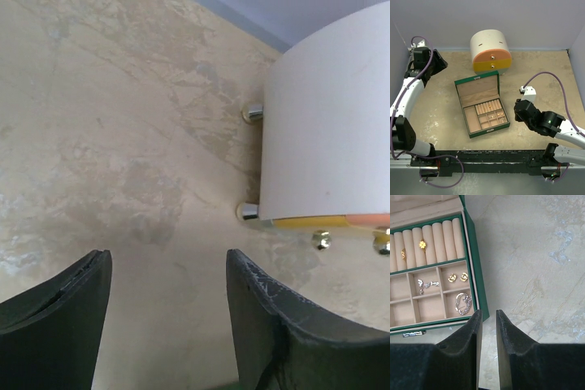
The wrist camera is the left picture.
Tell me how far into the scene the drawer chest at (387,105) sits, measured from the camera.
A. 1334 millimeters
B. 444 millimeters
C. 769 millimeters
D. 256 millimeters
D
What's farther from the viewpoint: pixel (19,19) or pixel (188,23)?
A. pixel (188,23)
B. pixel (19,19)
A
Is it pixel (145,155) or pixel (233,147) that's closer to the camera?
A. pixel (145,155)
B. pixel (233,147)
A
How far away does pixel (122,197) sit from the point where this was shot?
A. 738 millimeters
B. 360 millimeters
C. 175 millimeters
B
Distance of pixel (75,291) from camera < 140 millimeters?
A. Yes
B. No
A
